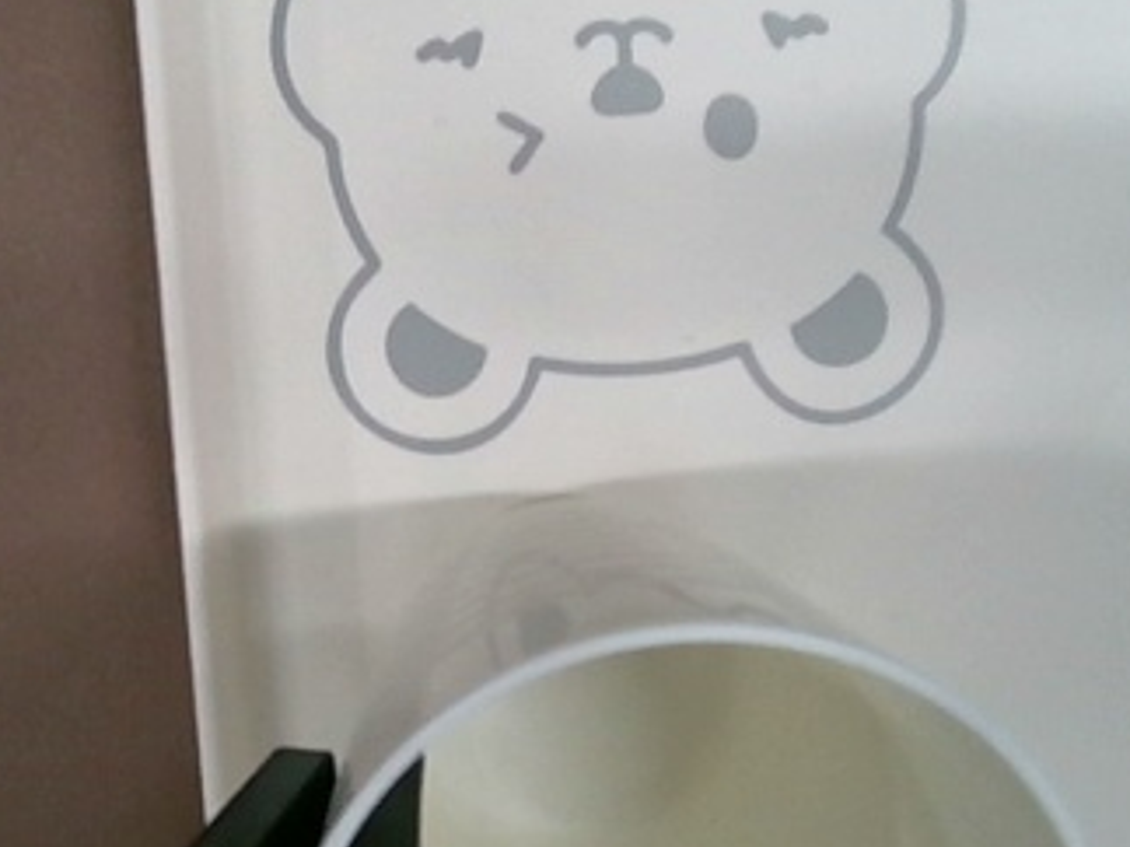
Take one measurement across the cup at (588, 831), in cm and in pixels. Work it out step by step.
Real span ~ 7.6 cm
Endpoints: (326, 839), (1067, 819)
Span in the image = sqrt((1067 - 326)**2 + (839 - 819)**2) = 741 px
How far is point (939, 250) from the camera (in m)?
0.21
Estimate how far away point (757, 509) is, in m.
0.21
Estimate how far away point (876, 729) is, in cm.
18.4
